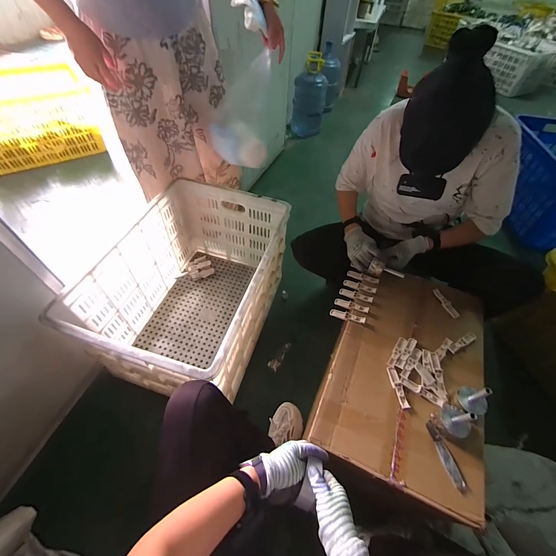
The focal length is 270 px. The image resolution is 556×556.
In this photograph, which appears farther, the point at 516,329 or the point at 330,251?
the point at 516,329

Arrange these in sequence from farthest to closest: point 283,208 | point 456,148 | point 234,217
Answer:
point 234,217
point 283,208
point 456,148

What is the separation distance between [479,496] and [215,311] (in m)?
0.938

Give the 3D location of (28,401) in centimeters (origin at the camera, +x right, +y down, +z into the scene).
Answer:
(-74.2, 36.8, 80.6)

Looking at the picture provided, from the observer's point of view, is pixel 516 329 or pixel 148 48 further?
pixel 516 329

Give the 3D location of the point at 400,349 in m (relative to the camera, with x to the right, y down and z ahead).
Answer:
(0.323, 0.188, 0.717)

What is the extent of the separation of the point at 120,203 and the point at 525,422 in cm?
241.7

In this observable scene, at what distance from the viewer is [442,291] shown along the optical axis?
33.14 inches

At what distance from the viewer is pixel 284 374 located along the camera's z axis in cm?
100.3

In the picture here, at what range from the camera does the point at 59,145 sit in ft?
5.670

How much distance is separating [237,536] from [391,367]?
474mm

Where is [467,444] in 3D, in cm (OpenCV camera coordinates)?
(40.7, 35.8, 58.4)

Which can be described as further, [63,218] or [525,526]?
[63,218]

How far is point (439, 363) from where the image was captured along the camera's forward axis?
0.684m

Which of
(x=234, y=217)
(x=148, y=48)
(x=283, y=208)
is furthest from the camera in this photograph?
(x=234, y=217)

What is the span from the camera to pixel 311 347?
1019mm

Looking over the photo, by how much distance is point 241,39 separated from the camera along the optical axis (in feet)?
3.770

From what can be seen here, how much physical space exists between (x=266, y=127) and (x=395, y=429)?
5.600 ft

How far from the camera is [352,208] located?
1021 millimetres

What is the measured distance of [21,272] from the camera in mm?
736

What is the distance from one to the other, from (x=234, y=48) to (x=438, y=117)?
3.083 ft

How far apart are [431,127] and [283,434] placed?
884 mm

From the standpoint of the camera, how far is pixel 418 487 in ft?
1.794
